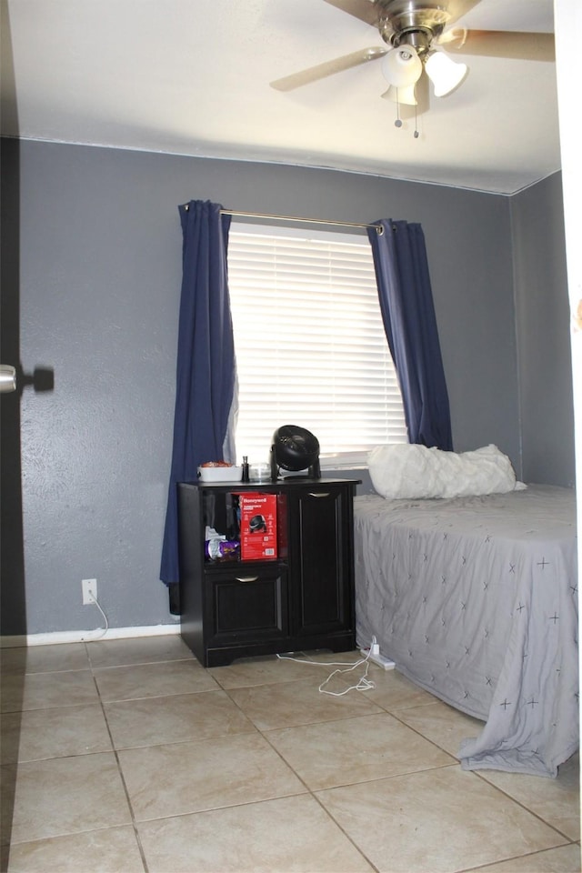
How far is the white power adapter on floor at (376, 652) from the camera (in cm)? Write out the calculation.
Opposite edges: (371, 639), (394, 669)
True span ≈ 16.2 cm
Apparent span = sqrt((394 - 371)^2 + (669 - 639)^2) = 38 px
Focal length ≈ 700 px
Distance from the camera = focal length * true span / apparent span = 700 * 16.2 / 38 = 298.4 cm
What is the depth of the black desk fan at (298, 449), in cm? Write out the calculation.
Opposite edges: (292, 424), (292, 475)
True span ≈ 25.0 cm
Apparent span = 475 - 424 = 51 px
Distance from the camera = focal length * true span / apparent span = 700 * 25.0 / 51 = 343.1 cm
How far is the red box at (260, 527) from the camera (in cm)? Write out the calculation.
Opposite edges: (257, 492), (259, 560)
True span ≈ 30.8 cm
Apparent span = sqrt((259 - 257)^2 + (560 - 492)^2) = 68 px
Distance from the camera = focal length * true span / apparent span = 700 * 30.8 / 68 = 317.1 cm
